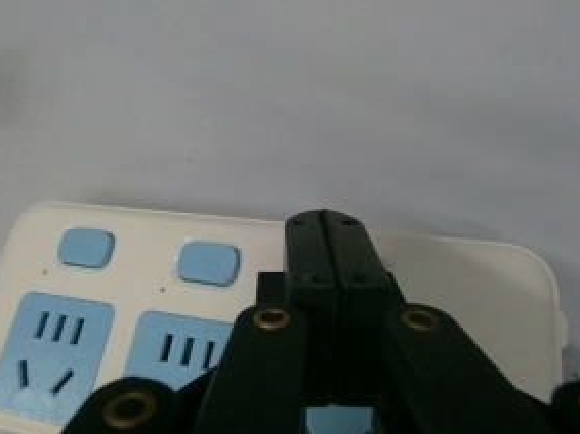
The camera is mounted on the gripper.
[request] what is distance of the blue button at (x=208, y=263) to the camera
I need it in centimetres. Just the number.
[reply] 12.8
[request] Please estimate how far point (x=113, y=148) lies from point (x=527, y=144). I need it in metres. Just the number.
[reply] 0.159
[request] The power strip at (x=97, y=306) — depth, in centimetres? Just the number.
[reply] 13.0
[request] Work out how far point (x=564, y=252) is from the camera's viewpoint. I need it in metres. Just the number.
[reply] 0.139
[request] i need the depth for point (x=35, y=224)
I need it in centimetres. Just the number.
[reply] 14.6
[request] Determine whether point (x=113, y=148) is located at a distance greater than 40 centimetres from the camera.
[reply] no
